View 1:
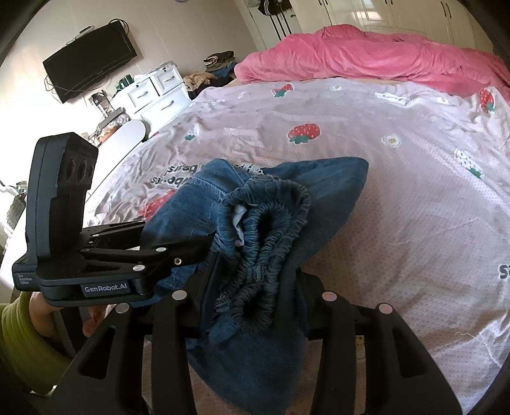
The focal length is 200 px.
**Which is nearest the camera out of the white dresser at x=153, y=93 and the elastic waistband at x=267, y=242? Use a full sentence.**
Of the white dresser at x=153, y=93 and the elastic waistband at x=267, y=242, the lower depth value goes to the elastic waistband.

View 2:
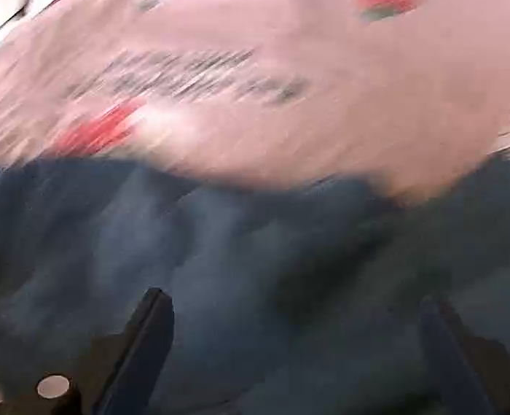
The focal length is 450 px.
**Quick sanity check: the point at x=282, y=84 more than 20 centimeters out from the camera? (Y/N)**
Y.

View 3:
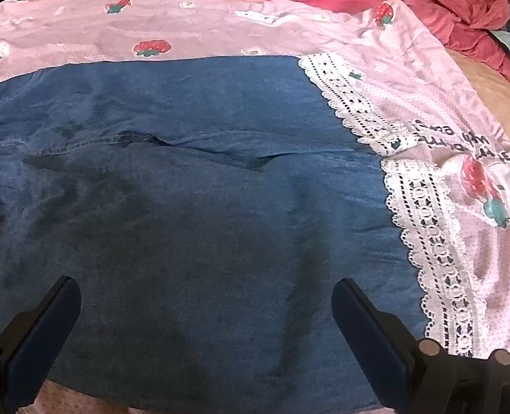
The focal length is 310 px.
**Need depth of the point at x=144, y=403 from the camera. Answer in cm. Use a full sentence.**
From where the picture was taken, the point at x=144, y=403 is about 13.1 centimeters away.

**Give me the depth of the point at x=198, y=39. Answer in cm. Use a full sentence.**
Seen from the camera, the point at x=198, y=39 lies at a depth of 43.7 centimeters.

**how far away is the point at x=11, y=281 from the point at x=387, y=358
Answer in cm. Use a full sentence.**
Measured in 3D, the distance from the point at x=387, y=358 to the point at x=11, y=281 is 20.9 centimeters.

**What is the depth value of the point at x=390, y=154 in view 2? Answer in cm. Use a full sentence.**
The scene depth at the point at x=390, y=154 in view 2 is 26.0 centimeters.

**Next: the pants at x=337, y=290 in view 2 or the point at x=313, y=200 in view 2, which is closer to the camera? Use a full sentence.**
Of the pants at x=337, y=290 in view 2 and the point at x=313, y=200 in view 2, the shallower in depth is the pants at x=337, y=290 in view 2.

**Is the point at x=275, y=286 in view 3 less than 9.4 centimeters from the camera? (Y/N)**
N.

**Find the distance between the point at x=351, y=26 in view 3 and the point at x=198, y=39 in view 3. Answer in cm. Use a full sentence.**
From the point at x=351, y=26 in view 3 to the point at x=198, y=39 in view 3 it is 34.1 centimeters.

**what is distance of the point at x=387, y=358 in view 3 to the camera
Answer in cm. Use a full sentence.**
The point at x=387, y=358 in view 3 sits 7.4 centimeters from the camera.

